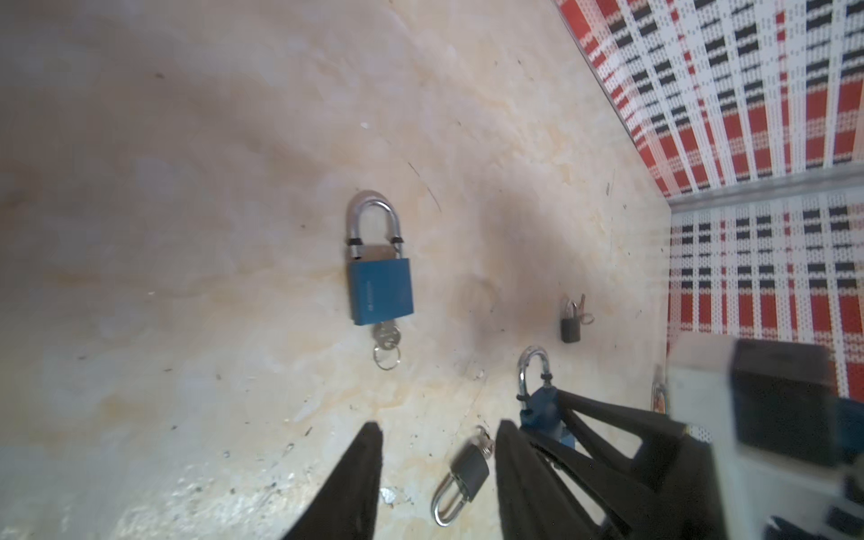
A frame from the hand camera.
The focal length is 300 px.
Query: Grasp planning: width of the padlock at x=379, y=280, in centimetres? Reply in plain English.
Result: To fit around the padlock at x=379, y=280, the fingers should spread 3.7 centimetres.
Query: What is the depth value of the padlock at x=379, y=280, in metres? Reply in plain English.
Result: From where the picture was taken, the padlock at x=379, y=280 is about 0.203 metres away.
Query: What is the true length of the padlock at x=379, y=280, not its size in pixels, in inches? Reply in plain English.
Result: Lengthwise, the padlock at x=379, y=280 comes in at around 3.4 inches.
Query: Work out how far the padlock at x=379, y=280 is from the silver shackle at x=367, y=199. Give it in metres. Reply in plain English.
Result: Taking depth into account, the padlock at x=379, y=280 and the silver shackle at x=367, y=199 are 0.055 metres apart.
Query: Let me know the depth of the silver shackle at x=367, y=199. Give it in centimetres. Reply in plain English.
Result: The estimated depth of the silver shackle at x=367, y=199 from the camera is 21.5 centimetres.
